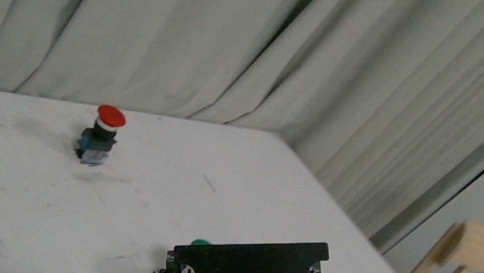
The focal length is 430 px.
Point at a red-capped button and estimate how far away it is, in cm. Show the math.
Location: (111, 115)
Edge pixels: (100, 105), (120, 125)
Size in pixels = sqrt((120 - 100)^2 + (125 - 105)^2) = 28 px
True size: about 3.4 cm
Depth = focal length * true size / size in pixels = 430 * 3.4 / 28 = 52.2 cm
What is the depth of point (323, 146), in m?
0.99
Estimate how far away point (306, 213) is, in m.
0.84
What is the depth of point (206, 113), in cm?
80.8
